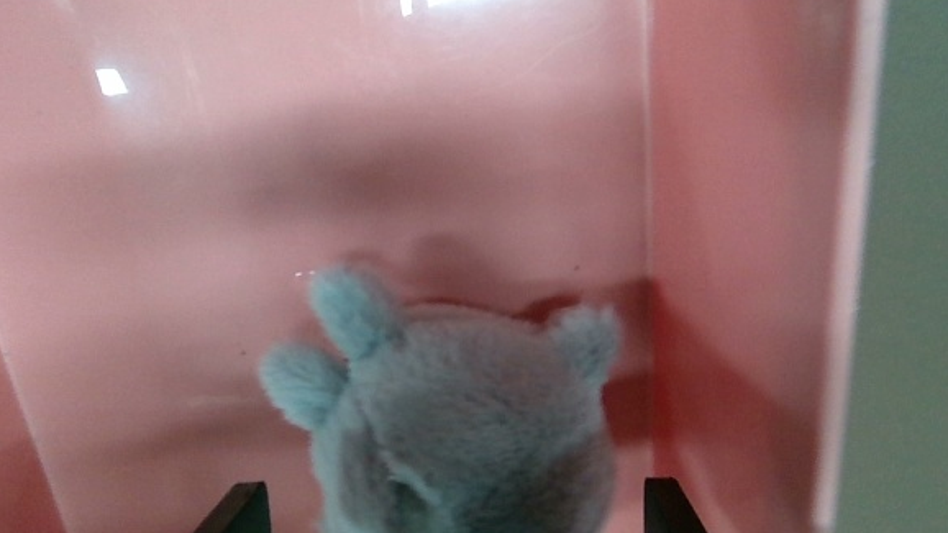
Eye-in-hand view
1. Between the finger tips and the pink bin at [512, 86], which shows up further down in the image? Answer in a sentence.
The finger tips are further down in the image.
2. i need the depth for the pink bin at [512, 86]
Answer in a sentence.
That's 7.2 inches.
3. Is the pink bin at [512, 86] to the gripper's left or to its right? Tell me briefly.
right
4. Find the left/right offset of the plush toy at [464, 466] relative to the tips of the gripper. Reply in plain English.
0.1 inches to the right to line up with the plush toy at [464, 466].
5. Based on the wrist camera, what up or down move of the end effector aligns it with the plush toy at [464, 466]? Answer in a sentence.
Nudge it 0.5 inches up.
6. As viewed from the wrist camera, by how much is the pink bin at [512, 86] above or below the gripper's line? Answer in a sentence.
Nudge it 4.2 inches up.
